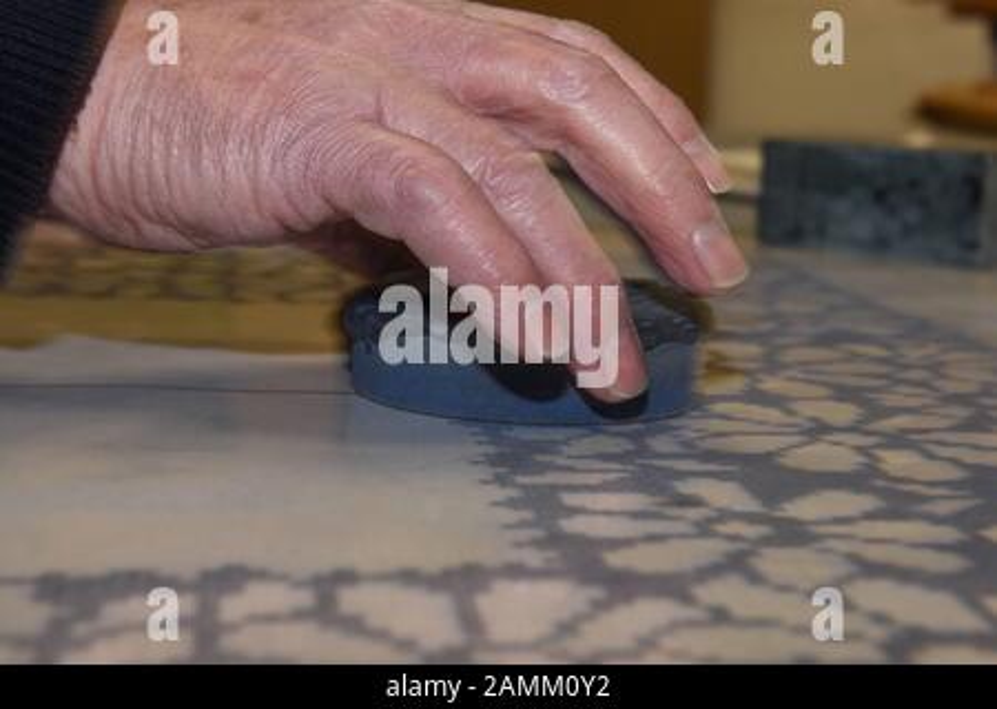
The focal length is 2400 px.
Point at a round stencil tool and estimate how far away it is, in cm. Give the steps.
Location: (523, 379)
Edges: (351, 371), (692, 371)
Apparent size = 692 - 351 = 341 px
True size ~ 8.3 cm
Distance from the camera = focal length * true size / apparent size = 2400 * 8.3 / 341 = 58.4 cm
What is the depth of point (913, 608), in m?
0.466
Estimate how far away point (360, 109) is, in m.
0.568
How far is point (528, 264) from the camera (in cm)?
55.0
